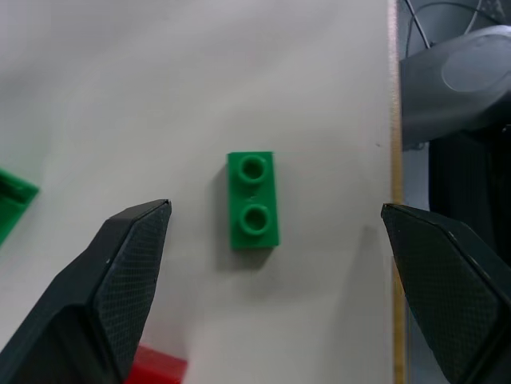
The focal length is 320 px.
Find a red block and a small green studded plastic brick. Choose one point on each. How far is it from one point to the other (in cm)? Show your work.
Red block: at (155, 367), depth ≈ 9.0 cm
Small green studded plastic brick: at (251, 174), depth ≈ 11.0 cm
Difference across the image ≈ 6.3 cm
Depth difference = 11.0 - 9.0 = 2.0 cm
Straight-line distance = √(difference across the image² + depth difference²) = √(6.3² + 2.0²) = 6.6 cm
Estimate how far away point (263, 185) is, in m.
0.108
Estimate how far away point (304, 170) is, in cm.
11.3
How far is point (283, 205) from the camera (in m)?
0.111
